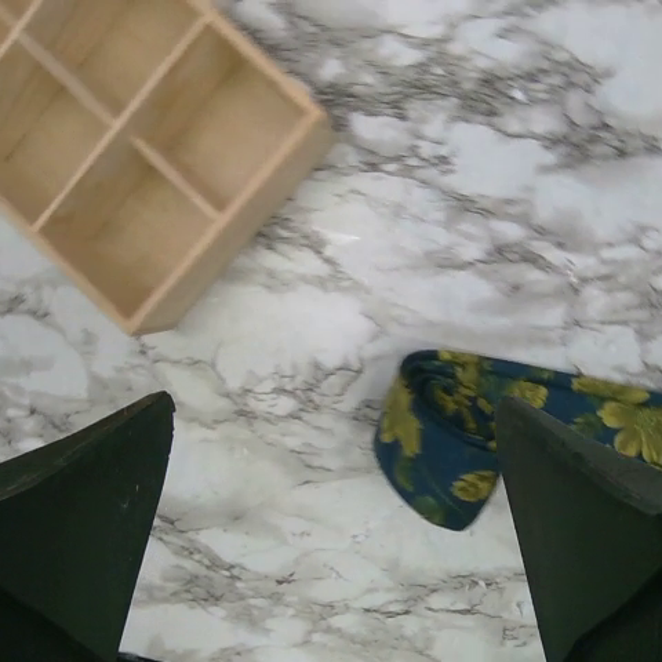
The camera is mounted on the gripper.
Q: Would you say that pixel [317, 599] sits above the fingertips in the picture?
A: no
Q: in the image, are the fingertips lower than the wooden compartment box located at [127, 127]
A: yes
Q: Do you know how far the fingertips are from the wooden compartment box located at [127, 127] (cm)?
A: roughly 22.4 centimetres
